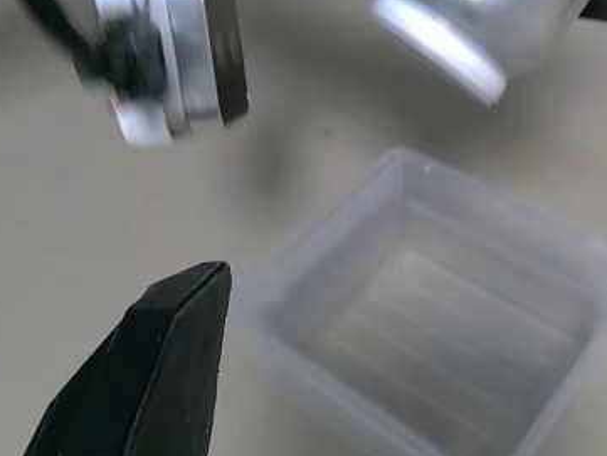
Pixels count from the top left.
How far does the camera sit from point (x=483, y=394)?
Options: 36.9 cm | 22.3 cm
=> 22.3 cm
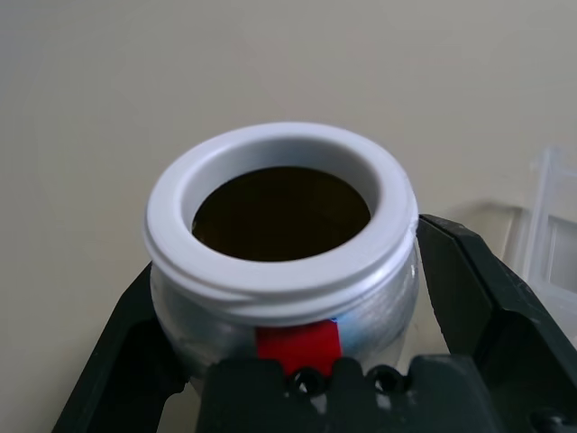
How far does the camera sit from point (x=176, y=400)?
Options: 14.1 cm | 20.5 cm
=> 14.1 cm
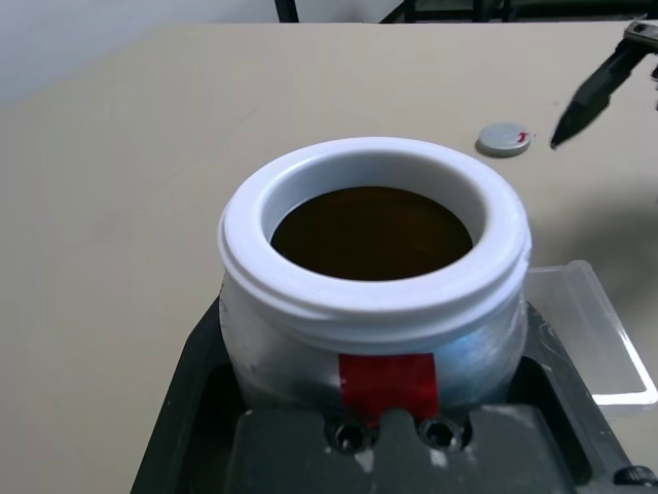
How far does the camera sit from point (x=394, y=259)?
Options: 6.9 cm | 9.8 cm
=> 9.8 cm
